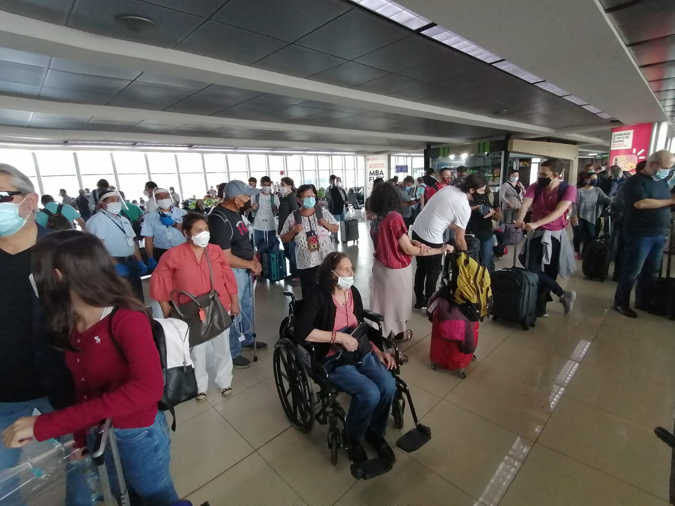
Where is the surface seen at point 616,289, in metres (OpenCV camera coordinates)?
(3.26, 0.43, 3.74)

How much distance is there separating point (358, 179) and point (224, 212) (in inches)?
771

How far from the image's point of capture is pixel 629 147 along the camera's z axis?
9.17 metres

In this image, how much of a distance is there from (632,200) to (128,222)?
5309 millimetres

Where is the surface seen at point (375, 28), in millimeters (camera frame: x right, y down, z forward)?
(351, -2091, 2982)

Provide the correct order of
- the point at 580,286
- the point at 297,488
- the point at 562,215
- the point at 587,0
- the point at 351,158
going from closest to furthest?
1. the point at 297,488
2. the point at 587,0
3. the point at 562,215
4. the point at 580,286
5. the point at 351,158

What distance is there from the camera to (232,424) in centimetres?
222

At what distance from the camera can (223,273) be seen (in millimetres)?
2338

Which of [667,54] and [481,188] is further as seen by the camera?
[667,54]

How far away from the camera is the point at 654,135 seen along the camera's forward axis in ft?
28.5

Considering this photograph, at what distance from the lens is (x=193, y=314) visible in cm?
205

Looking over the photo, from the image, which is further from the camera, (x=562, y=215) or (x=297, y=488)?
(x=562, y=215)

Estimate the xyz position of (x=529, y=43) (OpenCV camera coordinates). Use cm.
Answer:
(192, -210, 321)

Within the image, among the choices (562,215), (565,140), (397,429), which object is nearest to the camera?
(397,429)

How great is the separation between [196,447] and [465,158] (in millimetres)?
14081

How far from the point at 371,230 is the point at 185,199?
1125cm

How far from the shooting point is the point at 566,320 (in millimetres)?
3467

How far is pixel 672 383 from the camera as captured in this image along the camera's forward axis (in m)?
2.39

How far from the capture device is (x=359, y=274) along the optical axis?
5.35m

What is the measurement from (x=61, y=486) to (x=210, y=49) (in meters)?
3.66

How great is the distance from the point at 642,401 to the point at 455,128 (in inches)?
342

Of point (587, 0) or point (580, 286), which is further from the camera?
point (580, 286)

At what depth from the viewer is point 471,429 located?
6.74 feet
